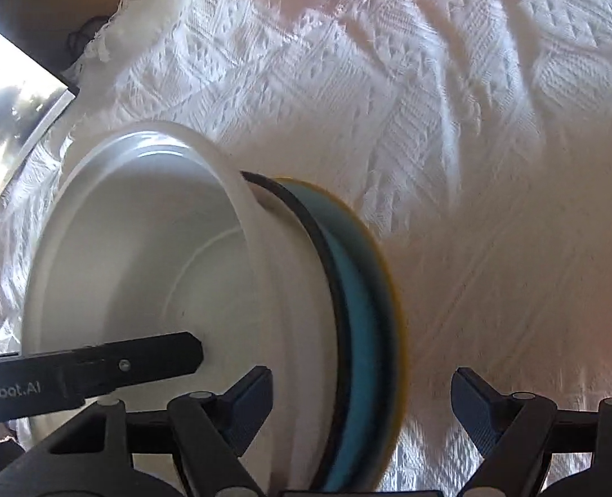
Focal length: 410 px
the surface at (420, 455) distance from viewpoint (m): 0.161
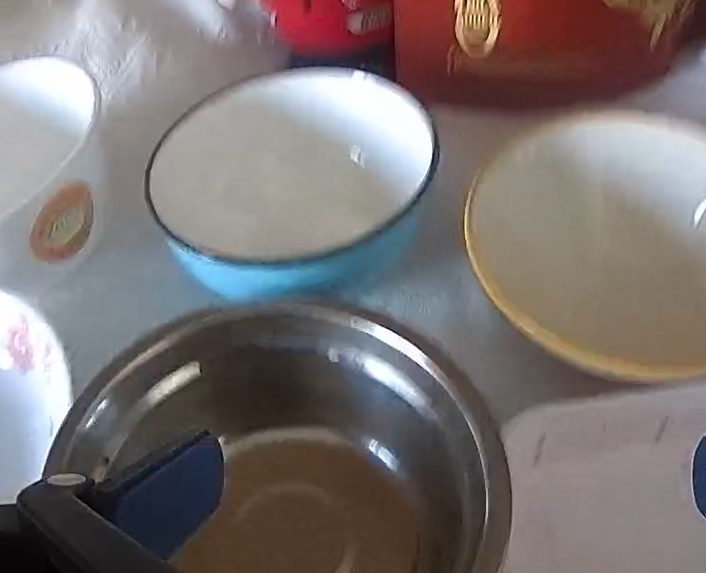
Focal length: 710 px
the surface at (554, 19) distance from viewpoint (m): 0.387
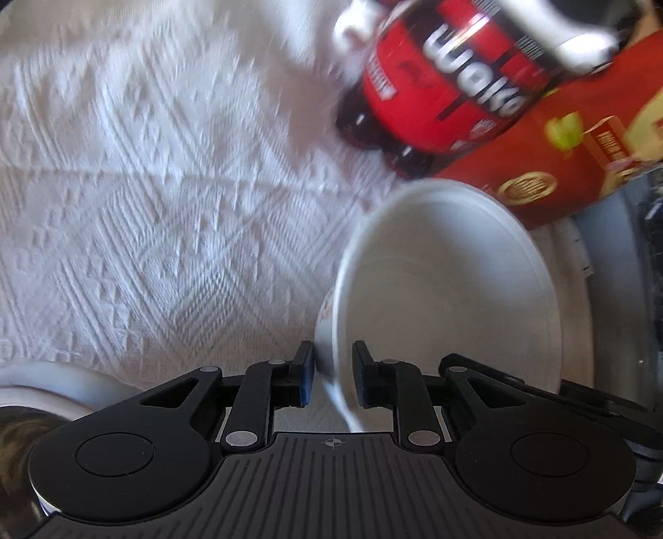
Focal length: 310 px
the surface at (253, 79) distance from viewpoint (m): 0.166
